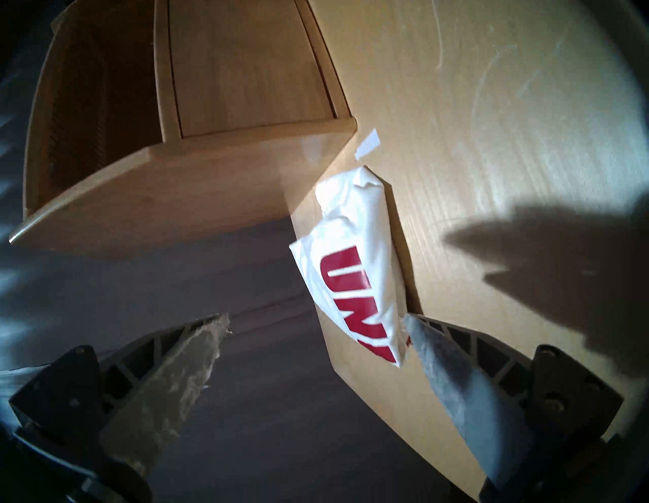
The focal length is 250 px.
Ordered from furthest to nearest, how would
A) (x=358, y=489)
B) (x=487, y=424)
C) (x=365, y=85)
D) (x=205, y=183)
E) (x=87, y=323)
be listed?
(x=358, y=489)
(x=87, y=323)
(x=205, y=183)
(x=365, y=85)
(x=487, y=424)

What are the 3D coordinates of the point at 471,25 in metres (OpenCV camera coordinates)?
(0.078, -0.116, 0.098)

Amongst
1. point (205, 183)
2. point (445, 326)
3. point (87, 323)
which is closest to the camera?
point (445, 326)

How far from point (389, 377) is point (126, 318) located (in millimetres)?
1088

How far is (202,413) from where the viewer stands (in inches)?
37.21

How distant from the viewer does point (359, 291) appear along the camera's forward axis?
213 millimetres

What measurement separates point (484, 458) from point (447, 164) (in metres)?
0.148

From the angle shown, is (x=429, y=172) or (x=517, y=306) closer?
(x=517, y=306)

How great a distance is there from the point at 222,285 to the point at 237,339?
0.238 metres

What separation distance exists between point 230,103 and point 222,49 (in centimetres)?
6.0

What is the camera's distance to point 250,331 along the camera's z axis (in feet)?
3.385

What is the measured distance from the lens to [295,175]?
11.90 inches

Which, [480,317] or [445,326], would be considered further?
[480,317]

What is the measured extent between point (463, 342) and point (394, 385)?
10.02 inches

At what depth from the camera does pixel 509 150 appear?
0.355 ft

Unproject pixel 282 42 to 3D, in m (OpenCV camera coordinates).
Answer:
(-0.037, -0.204, 0.215)

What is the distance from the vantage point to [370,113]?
203 millimetres

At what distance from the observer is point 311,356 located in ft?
3.558

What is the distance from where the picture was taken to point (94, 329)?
0.868 meters

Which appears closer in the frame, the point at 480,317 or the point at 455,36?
the point at 455,36

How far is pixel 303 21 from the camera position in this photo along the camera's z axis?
22.4 centimetres

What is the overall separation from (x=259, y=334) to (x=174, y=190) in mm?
915

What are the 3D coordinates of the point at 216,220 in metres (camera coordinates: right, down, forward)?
(-0.173, -0.049, 0.405)
